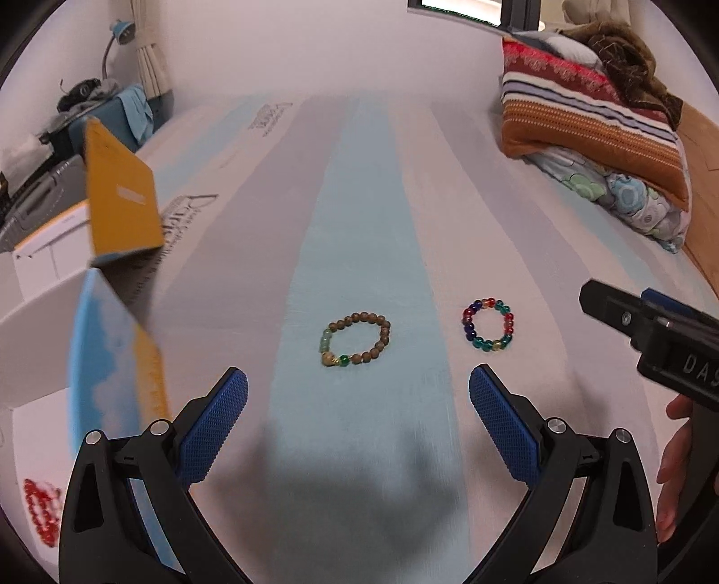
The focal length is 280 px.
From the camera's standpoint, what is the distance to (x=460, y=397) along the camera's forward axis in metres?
0.20

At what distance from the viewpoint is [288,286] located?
0.907ft

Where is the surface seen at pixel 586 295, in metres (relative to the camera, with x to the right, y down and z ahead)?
(0.118, 0.000, 0.105)

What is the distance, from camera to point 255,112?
71.0 centimetres

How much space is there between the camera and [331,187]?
429 mm

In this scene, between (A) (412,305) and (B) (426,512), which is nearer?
(B) (426,512)

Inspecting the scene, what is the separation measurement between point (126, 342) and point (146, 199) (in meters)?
0.21

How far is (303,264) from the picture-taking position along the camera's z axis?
0.30 m

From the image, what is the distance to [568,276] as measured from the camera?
12.45 inches

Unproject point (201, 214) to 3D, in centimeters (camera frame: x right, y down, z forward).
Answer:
(-24.3, -12.6, 37.2)

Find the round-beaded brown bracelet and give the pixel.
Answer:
(356,339)

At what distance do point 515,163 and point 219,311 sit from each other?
2.550ft

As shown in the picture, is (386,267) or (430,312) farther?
(386,267)

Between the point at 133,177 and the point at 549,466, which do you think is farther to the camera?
the point at 133,177

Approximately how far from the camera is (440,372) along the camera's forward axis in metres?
0.22

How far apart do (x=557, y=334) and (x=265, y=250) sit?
0.35 meters

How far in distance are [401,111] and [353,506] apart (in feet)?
3.17

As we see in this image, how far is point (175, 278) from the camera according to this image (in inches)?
10.92
